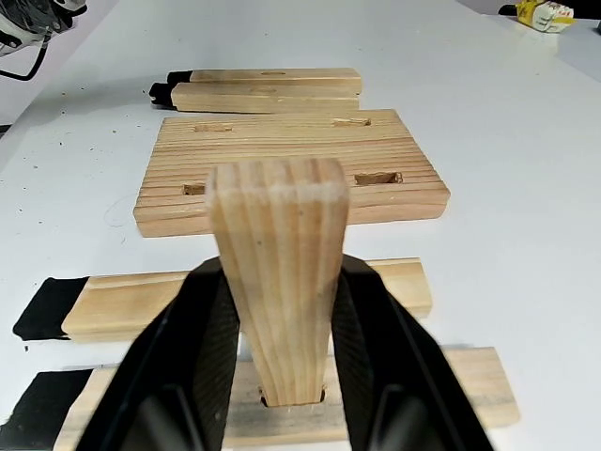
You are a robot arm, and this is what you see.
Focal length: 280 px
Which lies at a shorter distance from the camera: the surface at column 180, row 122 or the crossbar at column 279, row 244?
crossbar at column 279, row 244

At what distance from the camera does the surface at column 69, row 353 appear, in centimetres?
16.1

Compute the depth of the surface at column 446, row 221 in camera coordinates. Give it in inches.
9.0

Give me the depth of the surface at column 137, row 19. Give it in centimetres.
54.3

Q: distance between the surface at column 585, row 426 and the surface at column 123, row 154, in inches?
15.1

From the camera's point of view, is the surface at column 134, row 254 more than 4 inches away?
Yep.

